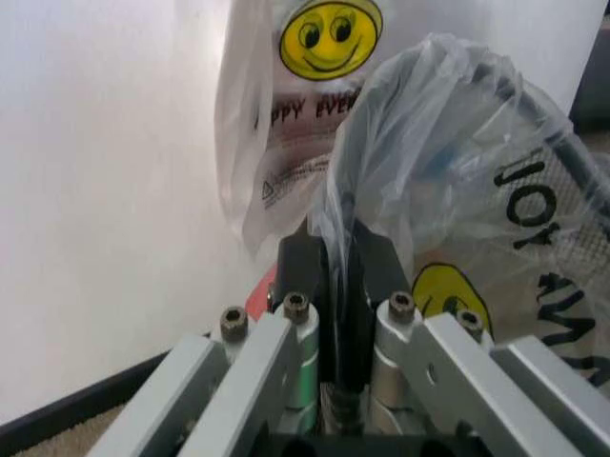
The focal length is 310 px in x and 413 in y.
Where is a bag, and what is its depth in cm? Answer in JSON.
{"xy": [456, 161], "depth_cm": 17.8}
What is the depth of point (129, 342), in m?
0.461
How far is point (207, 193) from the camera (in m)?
0.403
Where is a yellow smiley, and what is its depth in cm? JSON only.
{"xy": [329, 38], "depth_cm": 34.1}
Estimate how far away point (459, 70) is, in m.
0.148
